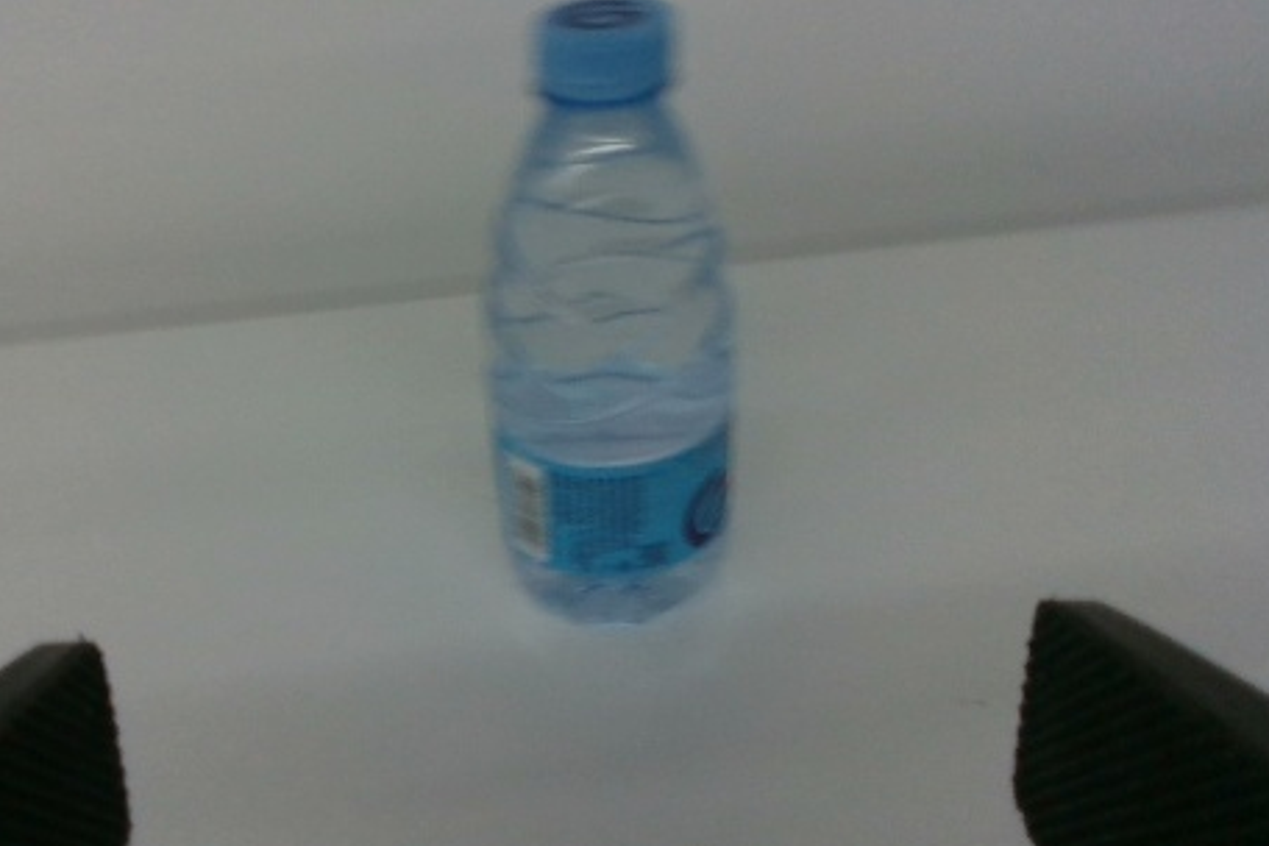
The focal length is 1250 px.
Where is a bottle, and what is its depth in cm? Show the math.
Position in the image: (652, 446)
Edges: (488, 314), (730, 306)
Size in pixels = sqrt((730 - 488)^2 + (314 - 306)^2) = 242 px
Real size: about 6.0 cm
Depth = focal length * real size / size in pixels = 1250 * 6.0 / 242 = 31.0 cm
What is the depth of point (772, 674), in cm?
34.6
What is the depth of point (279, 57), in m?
0.525
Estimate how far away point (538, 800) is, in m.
0.321
